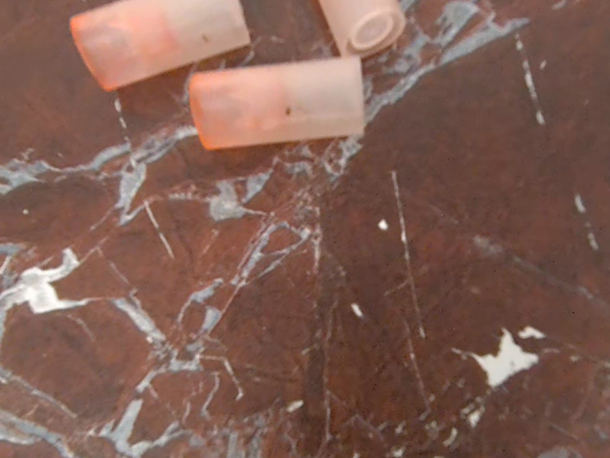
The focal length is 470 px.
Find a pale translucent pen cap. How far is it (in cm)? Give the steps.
Location: (180, 23)
Edge pixels: (81, 55), (240, 2)
Size in the image = sqrt((240 - 81)^2 + (55 - 2)^2) = 168 px
True size ≈ 3.6 cm
Depth = focal length * true size / size in the image = 470 * 3.6 / 168 = 10.1 cm
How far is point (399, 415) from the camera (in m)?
0.100
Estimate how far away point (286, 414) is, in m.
0.102
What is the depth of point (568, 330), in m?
0.100
